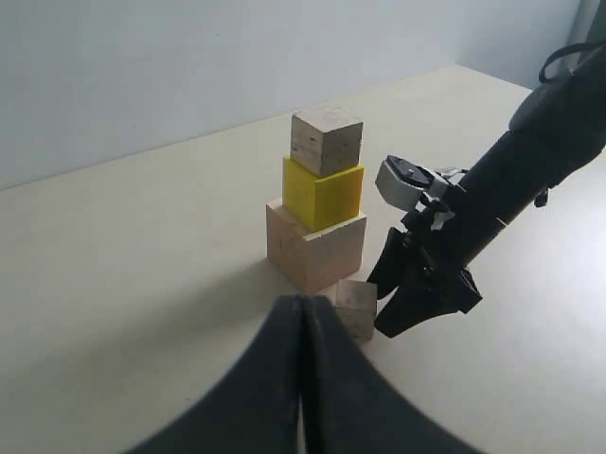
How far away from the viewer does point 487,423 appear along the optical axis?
0.394 meters

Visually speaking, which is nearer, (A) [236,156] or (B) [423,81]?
(A) [236,156]

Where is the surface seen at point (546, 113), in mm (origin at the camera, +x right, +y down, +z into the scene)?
(179, -68, 342)

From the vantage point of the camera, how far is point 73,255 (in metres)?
0.555

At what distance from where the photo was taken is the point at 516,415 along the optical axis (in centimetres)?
40.0

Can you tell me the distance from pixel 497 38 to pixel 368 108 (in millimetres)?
496

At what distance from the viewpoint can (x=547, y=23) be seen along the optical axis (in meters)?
1.284

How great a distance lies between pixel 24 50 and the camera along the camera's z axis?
1.951ft

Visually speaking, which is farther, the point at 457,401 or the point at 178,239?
the point at 178,239

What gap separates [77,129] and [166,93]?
0.141m

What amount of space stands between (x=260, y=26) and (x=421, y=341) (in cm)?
56.7

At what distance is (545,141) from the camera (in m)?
0.347

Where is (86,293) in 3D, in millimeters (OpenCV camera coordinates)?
(-231, 95, 506)

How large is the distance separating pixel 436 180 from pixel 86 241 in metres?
0.424

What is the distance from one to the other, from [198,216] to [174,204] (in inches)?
1.79

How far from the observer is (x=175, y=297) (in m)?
0.503

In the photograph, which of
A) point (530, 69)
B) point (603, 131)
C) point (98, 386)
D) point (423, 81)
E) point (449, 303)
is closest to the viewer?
point (603, 131)

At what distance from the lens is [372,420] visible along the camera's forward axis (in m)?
0.066

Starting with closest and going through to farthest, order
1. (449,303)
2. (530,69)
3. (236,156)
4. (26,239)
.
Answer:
(449,303), (26,239), (236,156), (530,69)

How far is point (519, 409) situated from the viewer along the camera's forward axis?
40.5 centimetres

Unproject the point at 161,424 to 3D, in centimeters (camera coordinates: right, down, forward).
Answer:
(-11.5, 18.1, 38.9)

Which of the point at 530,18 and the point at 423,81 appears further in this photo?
the point at 530,18

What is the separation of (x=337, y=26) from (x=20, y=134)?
559 millimetres
